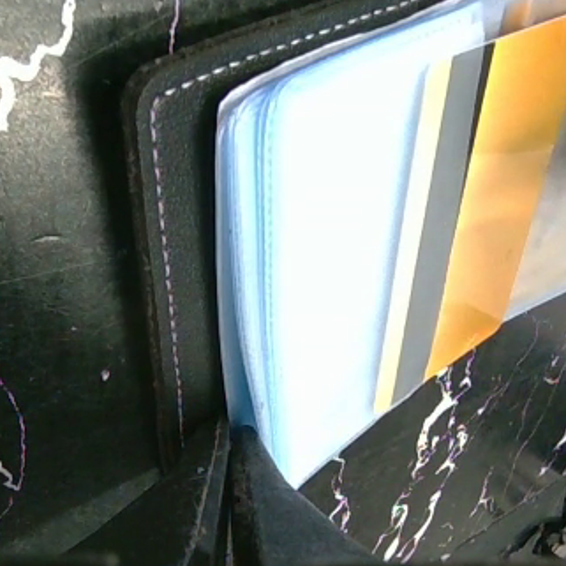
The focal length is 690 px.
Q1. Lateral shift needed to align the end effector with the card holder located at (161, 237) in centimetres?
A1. left: 1.0 cm

